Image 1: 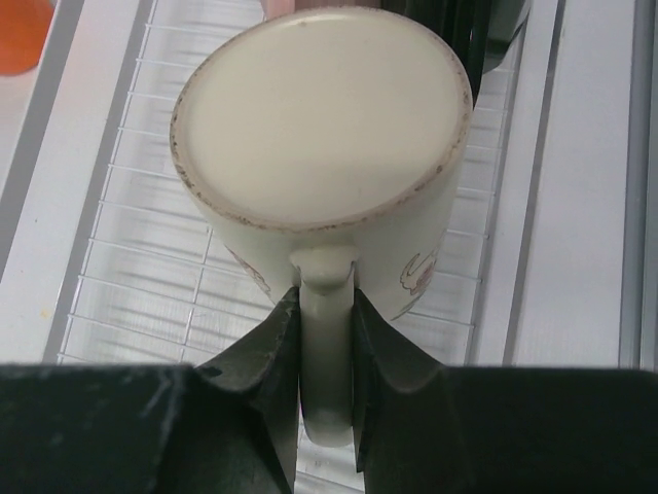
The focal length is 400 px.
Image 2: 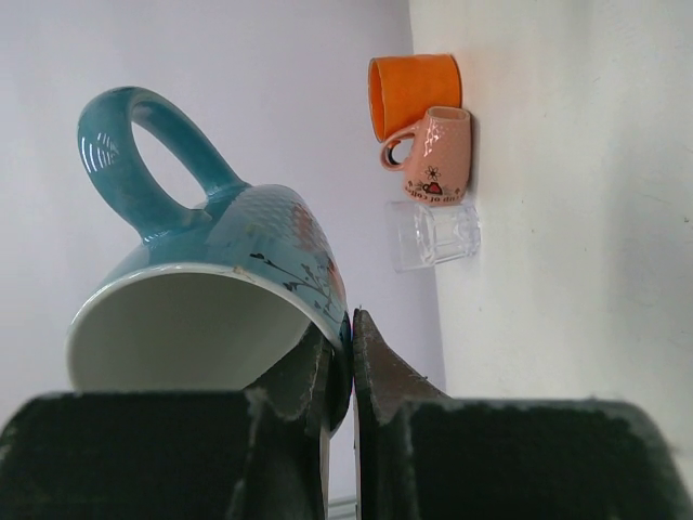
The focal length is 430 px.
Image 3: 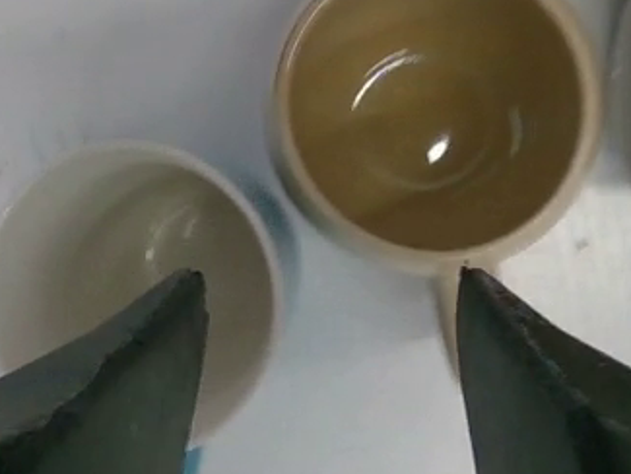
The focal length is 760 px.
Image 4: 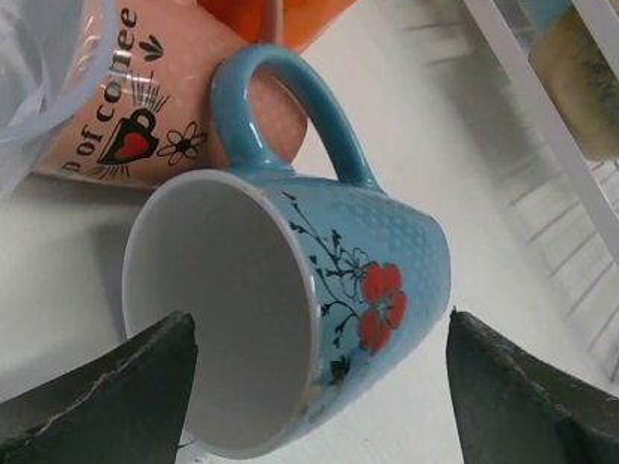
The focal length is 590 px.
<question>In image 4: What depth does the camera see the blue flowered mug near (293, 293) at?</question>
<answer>The blue flowered mug near (293, 293) sits about 14.2 centimeters away.</answer>
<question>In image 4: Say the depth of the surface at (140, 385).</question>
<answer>Looks like 10.6 centimeters.</answer>
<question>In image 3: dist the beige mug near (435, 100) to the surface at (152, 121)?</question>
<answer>Approximately 10.9 centimeters.</answer>
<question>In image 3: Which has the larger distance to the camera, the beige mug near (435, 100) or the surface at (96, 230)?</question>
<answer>The beige mug near (435, 100), I'd say.</answer>
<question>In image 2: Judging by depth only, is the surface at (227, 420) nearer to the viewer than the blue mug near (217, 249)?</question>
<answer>Yep.</answer>
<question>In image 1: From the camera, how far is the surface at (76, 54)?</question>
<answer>The depth is 34.4 centimeters.</answer>
